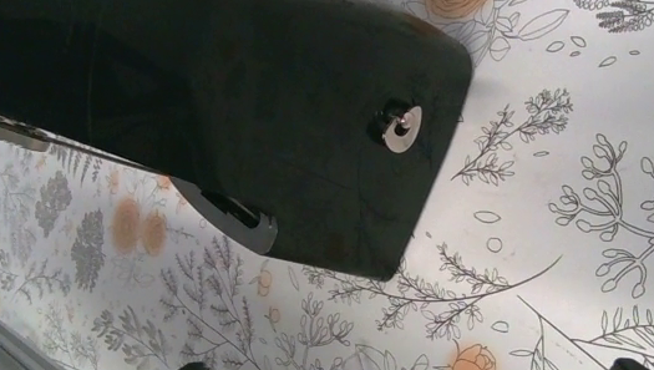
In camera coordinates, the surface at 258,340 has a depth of 28.5 cm.
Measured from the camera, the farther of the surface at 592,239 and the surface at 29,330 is the surface at 29,330.
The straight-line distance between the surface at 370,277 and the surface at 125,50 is 12.7 cm.
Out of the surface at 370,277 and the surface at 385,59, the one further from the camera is the surface at 370,277.
